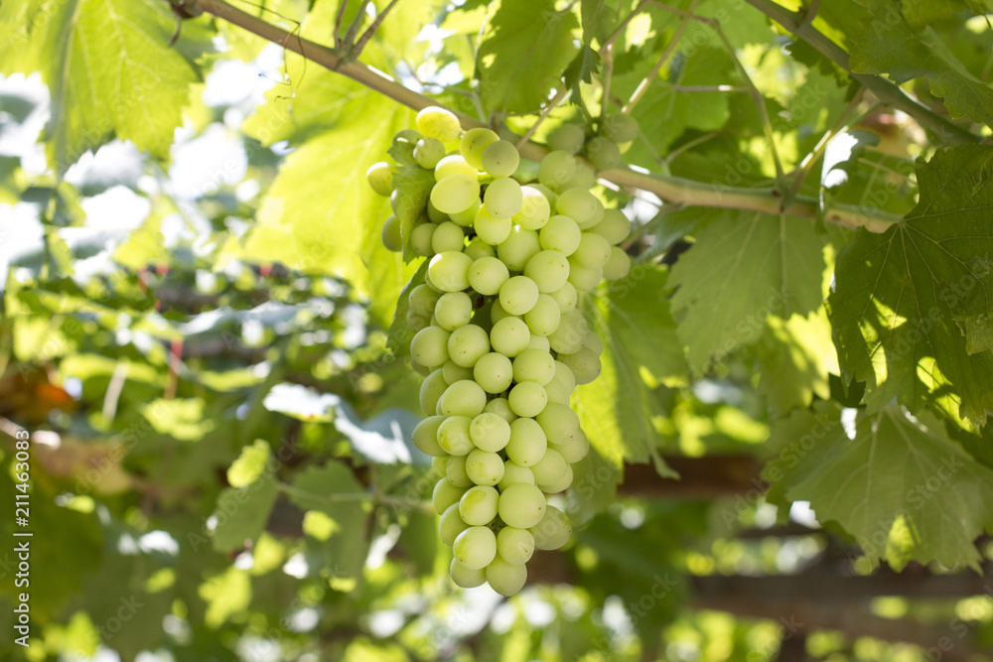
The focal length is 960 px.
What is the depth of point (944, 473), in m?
0.488
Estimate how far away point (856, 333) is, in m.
0.416
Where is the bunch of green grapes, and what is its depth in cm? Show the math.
Pixel: (503, 338)
Opposite edges: (492, 132), (503, 593)
Span in the image = √((503 − 492)² + (593 − 132)²) = 461 px
Real span ≈ 17.6 cm
Distance = focal length × real span / span in the image = 960 × 17.6 / 461 = 36.7 cm
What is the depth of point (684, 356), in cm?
51.2
